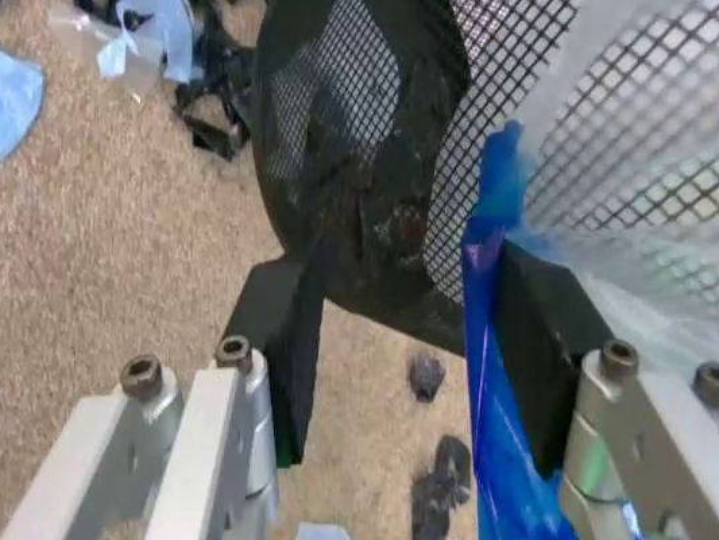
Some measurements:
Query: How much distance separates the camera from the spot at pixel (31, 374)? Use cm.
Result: around 26 centimeters
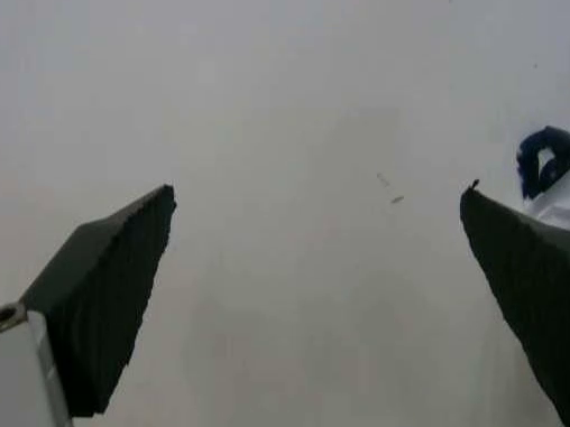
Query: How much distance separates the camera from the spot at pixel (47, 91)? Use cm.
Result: around 34 centimeters
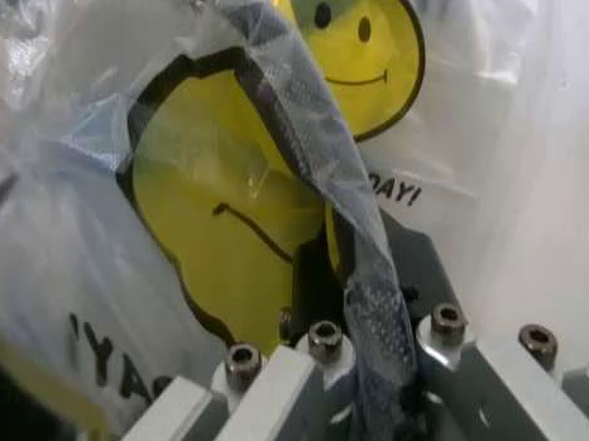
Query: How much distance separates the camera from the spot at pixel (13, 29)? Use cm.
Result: around 16 centimeters
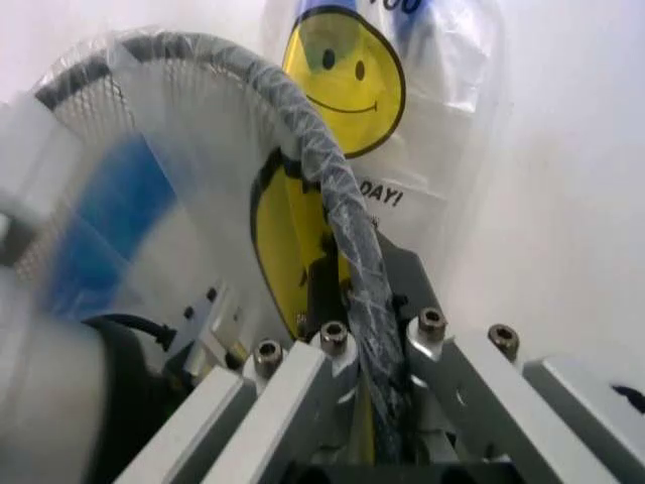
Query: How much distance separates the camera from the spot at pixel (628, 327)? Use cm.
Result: around 38 centimeters
